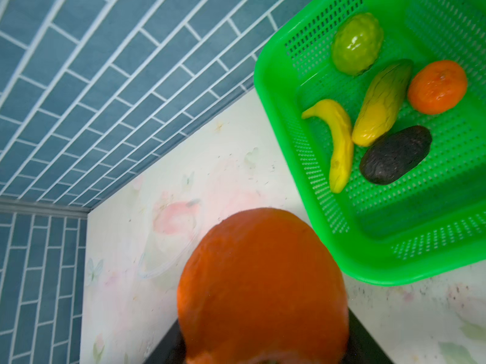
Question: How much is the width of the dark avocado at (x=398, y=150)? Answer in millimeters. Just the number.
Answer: 52

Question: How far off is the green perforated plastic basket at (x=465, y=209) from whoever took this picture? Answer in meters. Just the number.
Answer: 0.255

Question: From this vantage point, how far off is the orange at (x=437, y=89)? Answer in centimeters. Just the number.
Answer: 25.8

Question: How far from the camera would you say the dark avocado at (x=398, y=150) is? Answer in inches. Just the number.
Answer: 10.1

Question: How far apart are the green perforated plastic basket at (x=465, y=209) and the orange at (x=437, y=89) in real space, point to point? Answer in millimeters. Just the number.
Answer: 146

